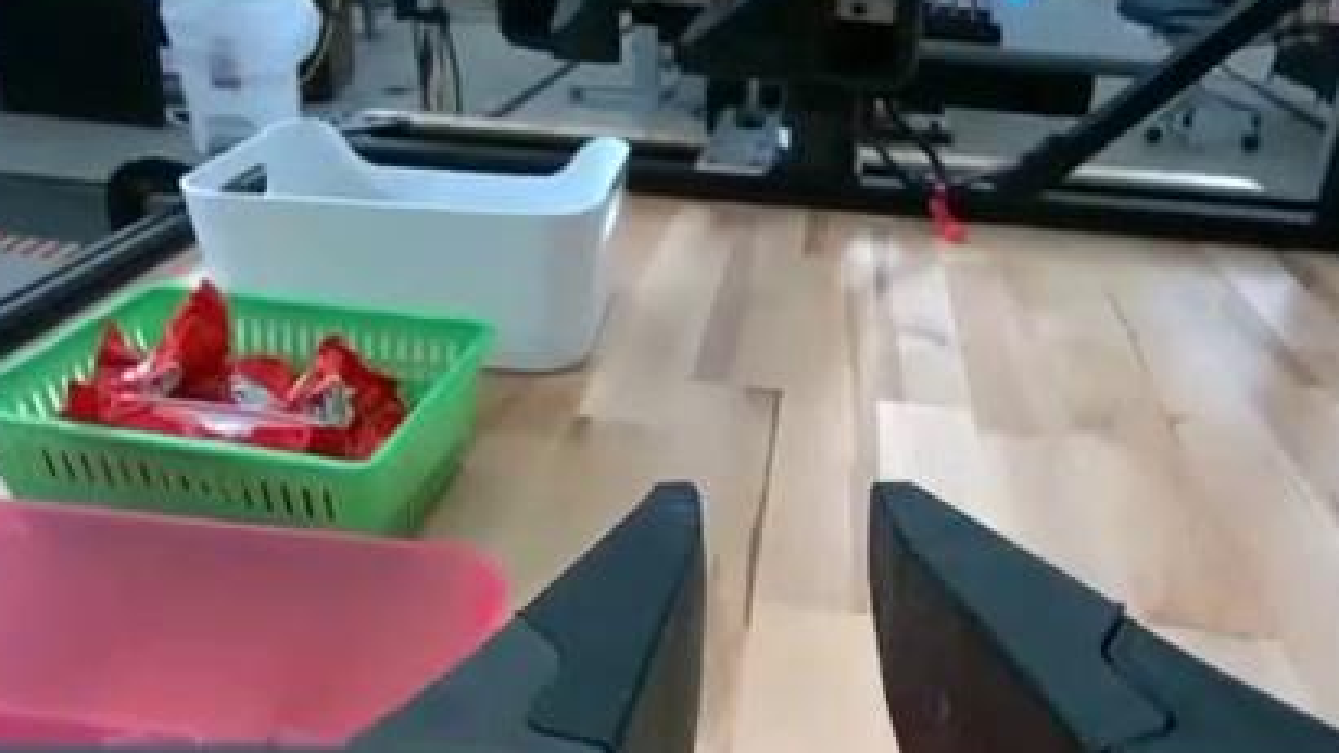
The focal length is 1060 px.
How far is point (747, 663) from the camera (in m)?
0.326
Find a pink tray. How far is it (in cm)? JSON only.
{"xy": [109, 624], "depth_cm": 27.5}
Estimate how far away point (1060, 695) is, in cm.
6.4
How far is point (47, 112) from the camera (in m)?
4.364
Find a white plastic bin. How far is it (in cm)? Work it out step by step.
Position in the image: (418, 239)
Edge pixels: (197, 233), (607, 256)
Apparent span = sqrt((607 - 197)**2 + (256 - 233)**2) = 411 px
Real span ~ 18.3 cm
Depth = focal length * real span / apparent span = 1060 * 18.3 / 411 = 47.2 cm
